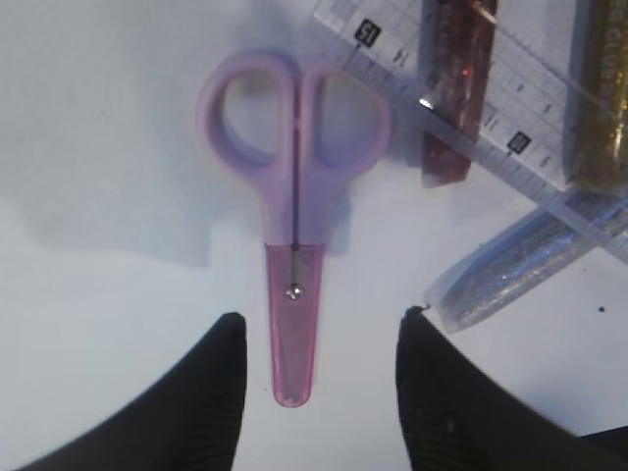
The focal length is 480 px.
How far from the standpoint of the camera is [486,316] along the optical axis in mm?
156

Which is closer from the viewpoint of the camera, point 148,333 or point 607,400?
point 148,333

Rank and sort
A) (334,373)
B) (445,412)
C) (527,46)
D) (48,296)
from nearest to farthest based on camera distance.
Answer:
(445,412), (527,46), (48,296), (334,373)

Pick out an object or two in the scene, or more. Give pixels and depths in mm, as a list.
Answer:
- scissors (294, 216): 144 mm
- gold glue pen (603, 88): 129 mm
- red glitter glue pen (456, 88): 122 mm
- silver glue pen (530, 270): 151 mm

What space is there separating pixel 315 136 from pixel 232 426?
0.08m

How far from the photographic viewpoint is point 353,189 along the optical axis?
14.5 cm

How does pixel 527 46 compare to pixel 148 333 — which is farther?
pixel 148 333

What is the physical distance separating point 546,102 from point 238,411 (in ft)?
0.35

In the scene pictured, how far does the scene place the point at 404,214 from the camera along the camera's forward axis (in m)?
0.15

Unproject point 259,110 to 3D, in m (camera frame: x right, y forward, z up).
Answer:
(-0.015, 0.132, 0.030)

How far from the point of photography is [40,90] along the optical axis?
125 millimetres

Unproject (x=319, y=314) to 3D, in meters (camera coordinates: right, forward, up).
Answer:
(0.002, 0.165, -0.033)

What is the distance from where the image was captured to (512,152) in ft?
0.43

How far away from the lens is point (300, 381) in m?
0.17

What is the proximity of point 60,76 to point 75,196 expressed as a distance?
3.4cm

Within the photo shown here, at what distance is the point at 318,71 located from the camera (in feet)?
0.42

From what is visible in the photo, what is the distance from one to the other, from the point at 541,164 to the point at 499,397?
75mm

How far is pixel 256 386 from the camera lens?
6.99 inches
